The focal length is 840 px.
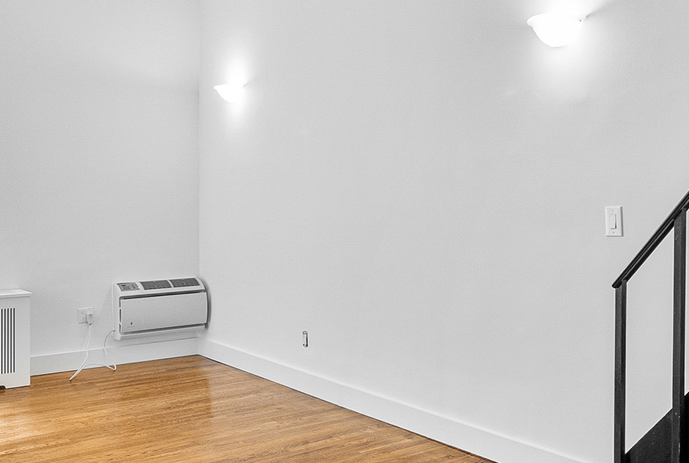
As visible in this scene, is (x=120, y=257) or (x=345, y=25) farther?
(x=120, y=257)

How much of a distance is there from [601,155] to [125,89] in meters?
3.83

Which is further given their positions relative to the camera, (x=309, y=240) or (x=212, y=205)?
(x=212, y=205)

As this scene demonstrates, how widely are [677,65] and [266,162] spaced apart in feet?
10.2

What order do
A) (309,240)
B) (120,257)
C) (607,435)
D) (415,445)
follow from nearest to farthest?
(607,435) < (415,445) < (309,240) < (120,257)

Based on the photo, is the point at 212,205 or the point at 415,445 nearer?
the point at 415,445

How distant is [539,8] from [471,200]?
929mm

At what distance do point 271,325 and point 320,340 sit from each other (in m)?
0.59

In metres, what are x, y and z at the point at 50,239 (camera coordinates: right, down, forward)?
(-1.88, 0.05, 5.78)

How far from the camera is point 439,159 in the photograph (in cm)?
411

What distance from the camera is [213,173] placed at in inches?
244

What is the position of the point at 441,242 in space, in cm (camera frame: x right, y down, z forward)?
(49, 5, 412)

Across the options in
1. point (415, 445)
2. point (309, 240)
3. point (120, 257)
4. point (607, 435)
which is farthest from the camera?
point (120, 257)

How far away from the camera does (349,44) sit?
4.71 meters

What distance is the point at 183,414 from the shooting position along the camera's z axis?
472 cm

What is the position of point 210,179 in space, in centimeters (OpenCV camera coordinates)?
(-94, -38, 625)

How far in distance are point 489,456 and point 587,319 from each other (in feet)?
2.89

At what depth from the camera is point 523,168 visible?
3636mm

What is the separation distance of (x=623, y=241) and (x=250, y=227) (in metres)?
3.09

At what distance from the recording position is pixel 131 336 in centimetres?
602

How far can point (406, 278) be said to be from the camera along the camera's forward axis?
4352 mm

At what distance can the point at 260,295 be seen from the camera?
565 cm

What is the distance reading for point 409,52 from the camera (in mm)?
4273
